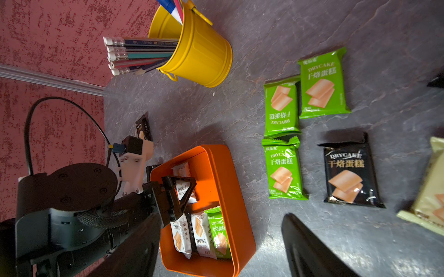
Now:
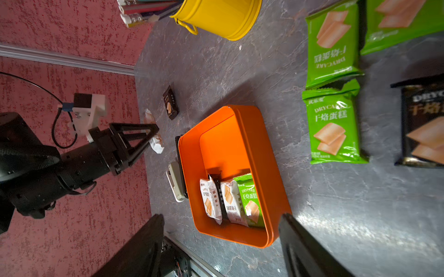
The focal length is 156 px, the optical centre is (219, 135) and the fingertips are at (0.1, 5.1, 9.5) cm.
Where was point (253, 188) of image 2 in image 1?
[222, 221]
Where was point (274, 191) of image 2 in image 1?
[240, 224]
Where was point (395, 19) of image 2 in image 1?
[317, 101]
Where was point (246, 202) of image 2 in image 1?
[216, 234]
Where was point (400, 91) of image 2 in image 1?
[323, 150]
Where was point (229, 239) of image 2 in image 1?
[198, 274]
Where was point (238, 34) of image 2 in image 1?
[213, 84]
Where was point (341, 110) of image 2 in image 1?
[289, 158]
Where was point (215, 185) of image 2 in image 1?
[186, 217]
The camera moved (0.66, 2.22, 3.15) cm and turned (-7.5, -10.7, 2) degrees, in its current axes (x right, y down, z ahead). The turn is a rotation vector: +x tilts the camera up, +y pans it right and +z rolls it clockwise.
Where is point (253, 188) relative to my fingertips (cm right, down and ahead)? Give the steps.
In image 1: (222, 221)
Lens distortion: small
Corrected for the turn = (222, 221) rotated by (7.5, 10.7, -2) degrees = (253, 197)
Parallax in y = 197 - 188 = 9 px, too small to triangulate
Depth ≈ 24.9 cm
Right of the camera ≈ 5.6 cm
Down from the camera ≈ 7.9 cm
Offset = (right, down, depth) - fingertips = (5.6, 7.9, 24.9) - (0.1, 5.1, 9.5) = (5.5, 2.8, 15.4) cm
Between the fingers? no
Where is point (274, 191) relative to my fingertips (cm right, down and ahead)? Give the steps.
In image 1: (240, 224)
Lens distortion: small, but non-square pixels can throw off triangulation
Depth ≈ 21.2 cm
Right of the camera ≈ 7.5 cm
Down from the camera ≈ 7.2 cm
Offset = (right, down, depth) - fingertips = (7.5, 7.2, 21.2) - (0.1, 5.1, 9.5) = (7.4, 2.1, 11.7) cm
Between the fingers? no
